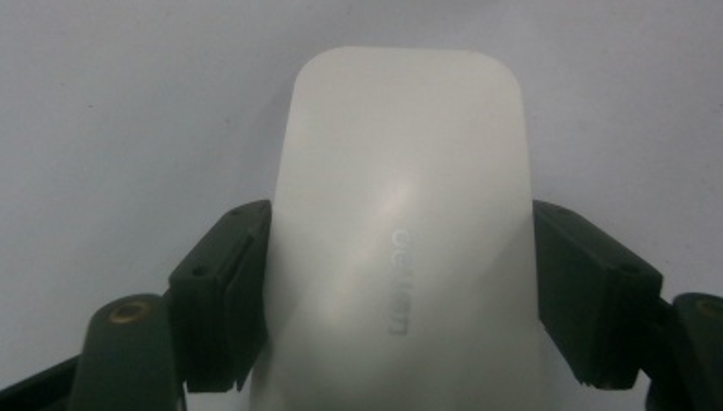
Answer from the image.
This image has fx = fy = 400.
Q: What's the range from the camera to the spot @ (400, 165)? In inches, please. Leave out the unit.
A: 3.6
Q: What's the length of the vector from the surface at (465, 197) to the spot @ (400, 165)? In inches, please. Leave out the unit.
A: 0.6
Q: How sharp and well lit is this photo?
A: Slightly blurry and rather dim.
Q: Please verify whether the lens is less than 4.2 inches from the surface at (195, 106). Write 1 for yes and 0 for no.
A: 0
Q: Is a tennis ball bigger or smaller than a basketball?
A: A tennis ball is much smaller than a basketball.
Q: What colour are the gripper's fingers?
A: The gripper's fingers are a very dark grey, close to black.
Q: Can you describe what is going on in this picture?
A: A gripper has one finger on each side of a smooth item with rounded corners and faint lettering on it. The item is over a plain, pale surface, and nothing else is around it.
